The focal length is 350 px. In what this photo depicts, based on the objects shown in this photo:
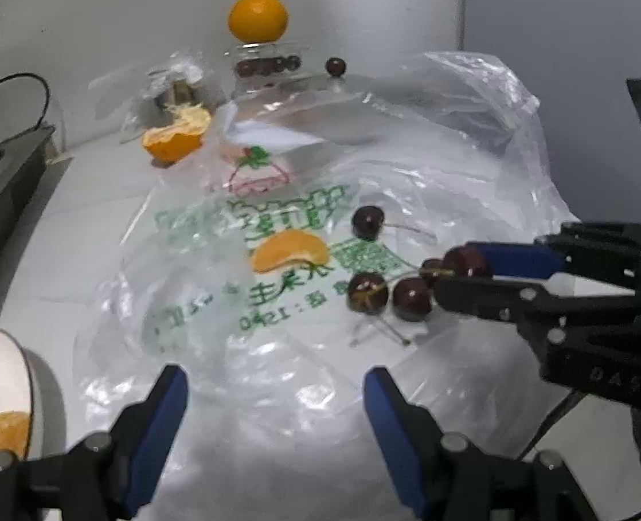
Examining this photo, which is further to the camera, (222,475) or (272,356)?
(272,356)

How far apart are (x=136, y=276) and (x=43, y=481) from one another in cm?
16.5

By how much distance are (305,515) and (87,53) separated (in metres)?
0.712

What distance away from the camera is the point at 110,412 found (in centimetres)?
16.3

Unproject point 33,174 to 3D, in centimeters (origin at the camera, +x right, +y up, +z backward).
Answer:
(-40.4, 13.5, -37.0)

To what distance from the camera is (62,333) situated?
0.210 meters

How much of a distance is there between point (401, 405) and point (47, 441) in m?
0.206

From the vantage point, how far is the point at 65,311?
0.227 metres

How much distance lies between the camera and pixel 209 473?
0.147 m

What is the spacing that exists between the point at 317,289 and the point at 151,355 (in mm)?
123

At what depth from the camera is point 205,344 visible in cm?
20.8

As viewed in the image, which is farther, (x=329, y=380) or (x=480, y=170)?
(x=480, y=170)

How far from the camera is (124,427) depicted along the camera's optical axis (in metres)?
0.073

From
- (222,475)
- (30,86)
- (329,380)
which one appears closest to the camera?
(222,475)

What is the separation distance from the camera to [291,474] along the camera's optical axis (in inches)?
5.86

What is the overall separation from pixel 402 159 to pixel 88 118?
0.580m

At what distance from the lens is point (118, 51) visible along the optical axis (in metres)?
0.475

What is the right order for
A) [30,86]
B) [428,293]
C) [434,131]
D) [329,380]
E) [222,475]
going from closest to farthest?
[222,475] < [329,380] < [428,293] < [434,131] < [30,86]

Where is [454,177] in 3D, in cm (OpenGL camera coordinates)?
(11.3, 6.9, -27.4)

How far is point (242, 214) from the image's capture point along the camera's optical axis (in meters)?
0.307

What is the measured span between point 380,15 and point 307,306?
0.731m

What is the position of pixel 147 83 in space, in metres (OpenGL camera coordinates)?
(-0.263, 0.288, -0.459)

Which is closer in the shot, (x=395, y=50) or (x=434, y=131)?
(x=434, y=131)
